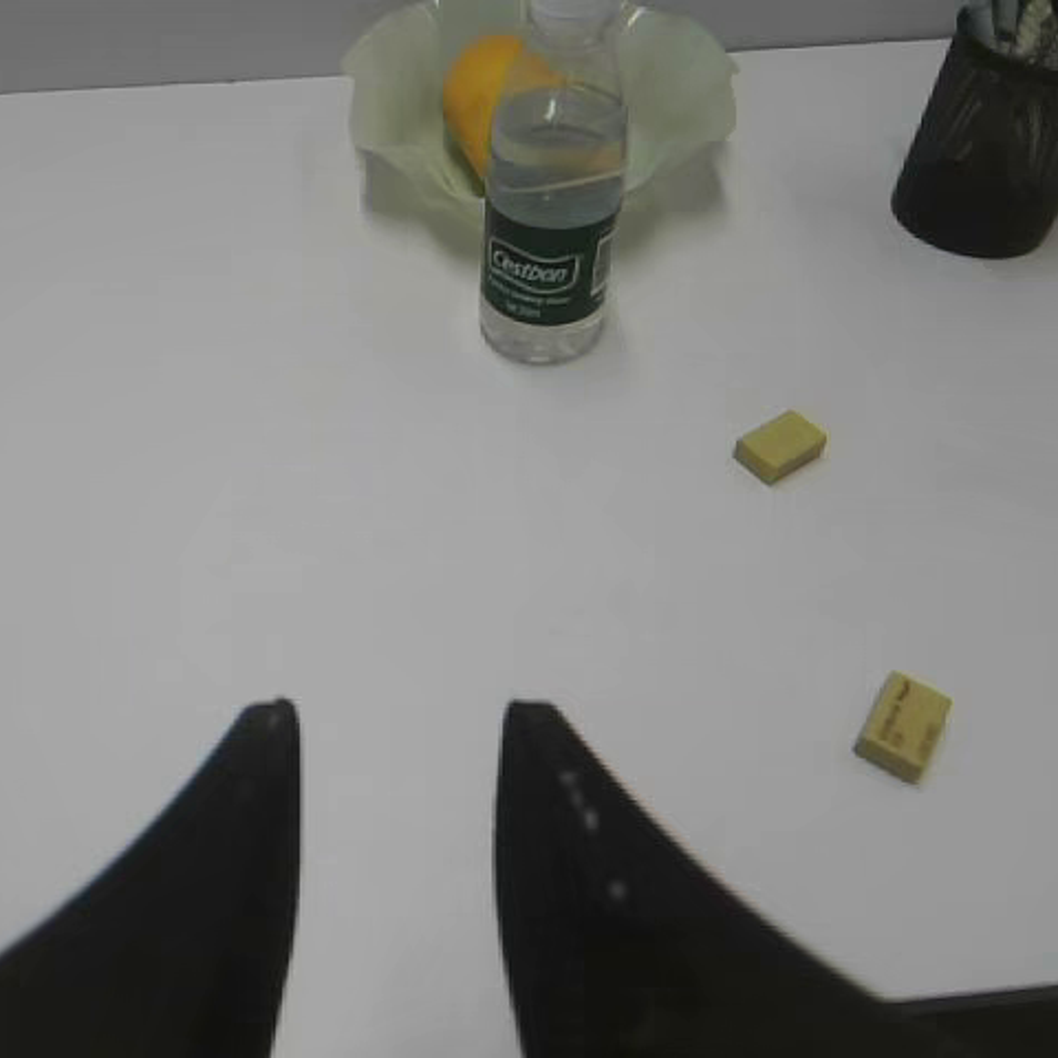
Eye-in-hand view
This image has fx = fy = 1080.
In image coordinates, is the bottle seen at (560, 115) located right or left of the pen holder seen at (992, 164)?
Left
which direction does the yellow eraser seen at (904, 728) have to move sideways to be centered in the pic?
Left
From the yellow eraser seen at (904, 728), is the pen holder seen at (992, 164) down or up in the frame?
Up
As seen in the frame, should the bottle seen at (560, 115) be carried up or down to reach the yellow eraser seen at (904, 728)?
Down
